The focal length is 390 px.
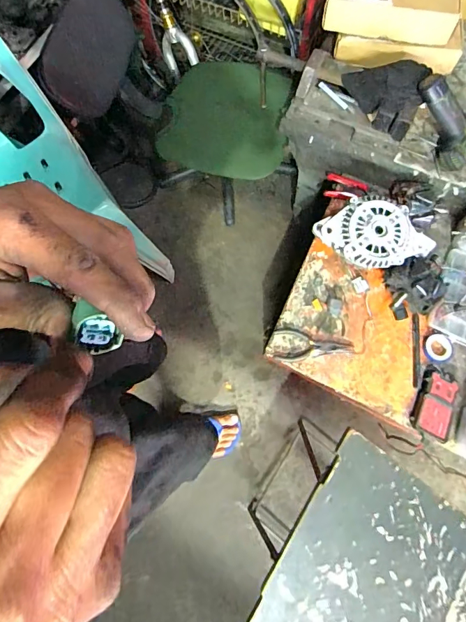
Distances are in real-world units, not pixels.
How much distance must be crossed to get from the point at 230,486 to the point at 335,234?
0.880 metres

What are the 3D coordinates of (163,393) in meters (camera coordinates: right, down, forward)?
(-0.217, 0.206, 1.369)

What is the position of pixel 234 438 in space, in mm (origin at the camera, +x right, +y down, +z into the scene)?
(7, 322, 1327)

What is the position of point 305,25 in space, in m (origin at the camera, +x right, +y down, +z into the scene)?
(0.233, -0.906, 1.030)

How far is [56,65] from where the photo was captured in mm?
1039

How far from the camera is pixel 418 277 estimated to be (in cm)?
74.5

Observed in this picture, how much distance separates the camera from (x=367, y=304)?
2.780 ft

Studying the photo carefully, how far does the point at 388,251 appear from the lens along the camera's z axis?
2.414ft

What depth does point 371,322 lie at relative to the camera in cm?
84.5

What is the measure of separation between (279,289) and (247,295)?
112 millimetres

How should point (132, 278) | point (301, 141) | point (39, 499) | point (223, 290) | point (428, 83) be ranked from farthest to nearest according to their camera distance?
1. point (223, 290)
2. point (301, 141)
3. point (428, 83)
4. point (132, 278)
5. point (39, 499)

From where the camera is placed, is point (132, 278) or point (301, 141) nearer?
point (132, 278)

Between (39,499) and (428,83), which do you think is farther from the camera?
(428,83)

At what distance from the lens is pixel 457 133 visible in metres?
0.731

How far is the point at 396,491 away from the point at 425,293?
33.6cm

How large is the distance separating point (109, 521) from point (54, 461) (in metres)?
0.030

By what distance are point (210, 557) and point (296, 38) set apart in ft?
5.000

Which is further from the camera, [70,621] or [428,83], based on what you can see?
[428,83]

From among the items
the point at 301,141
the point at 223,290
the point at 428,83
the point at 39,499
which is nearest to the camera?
the point at 39,499

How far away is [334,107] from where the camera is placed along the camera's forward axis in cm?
78.5

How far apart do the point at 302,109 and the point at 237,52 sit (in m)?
0.940

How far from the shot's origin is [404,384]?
834 mm

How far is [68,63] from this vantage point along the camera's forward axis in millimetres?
1042
